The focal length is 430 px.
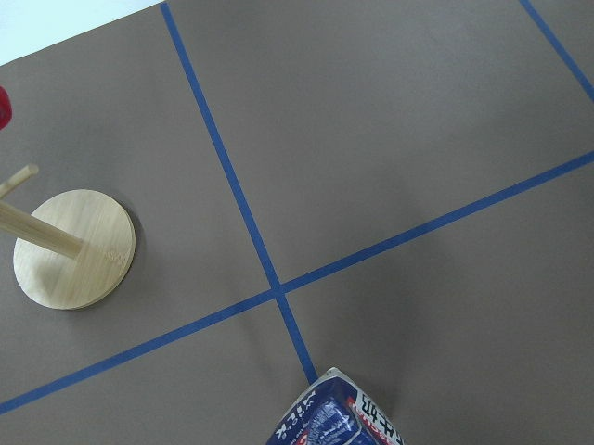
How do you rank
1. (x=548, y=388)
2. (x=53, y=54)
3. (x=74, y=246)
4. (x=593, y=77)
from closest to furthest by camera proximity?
(x=548, y=388)
(x=74, y=246)
(x=593, y=77)
(x=53, y=54)

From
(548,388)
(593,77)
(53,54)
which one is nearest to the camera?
(548,388)

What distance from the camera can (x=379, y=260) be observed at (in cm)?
43.1

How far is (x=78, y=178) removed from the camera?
1.577ft

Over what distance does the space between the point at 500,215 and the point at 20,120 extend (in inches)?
21.61

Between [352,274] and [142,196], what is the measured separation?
241 millimetres

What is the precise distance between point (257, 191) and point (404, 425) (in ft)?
0.877

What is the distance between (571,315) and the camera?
40.3cm

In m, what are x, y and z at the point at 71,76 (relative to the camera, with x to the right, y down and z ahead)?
(-0.273, -0.180, 0.522)

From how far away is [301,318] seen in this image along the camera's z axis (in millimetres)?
420

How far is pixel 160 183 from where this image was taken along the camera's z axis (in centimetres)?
47.2

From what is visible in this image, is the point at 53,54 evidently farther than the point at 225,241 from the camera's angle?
Yes

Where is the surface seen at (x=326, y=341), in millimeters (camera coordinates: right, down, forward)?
(27, 111, 412)

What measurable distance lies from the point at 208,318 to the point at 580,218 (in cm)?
38.3

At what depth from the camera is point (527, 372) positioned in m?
0.392

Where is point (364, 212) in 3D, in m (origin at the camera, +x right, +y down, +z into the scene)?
(0.069, -0.013, 0.446)

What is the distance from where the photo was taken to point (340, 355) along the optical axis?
16.06 inches

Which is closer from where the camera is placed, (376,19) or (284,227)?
(284,227)

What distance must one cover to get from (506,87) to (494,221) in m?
0.157

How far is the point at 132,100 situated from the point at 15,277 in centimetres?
23.2

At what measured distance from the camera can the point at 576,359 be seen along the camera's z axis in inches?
15.43

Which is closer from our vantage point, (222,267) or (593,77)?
(222,267)

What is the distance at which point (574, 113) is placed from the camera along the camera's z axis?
0.462 metres
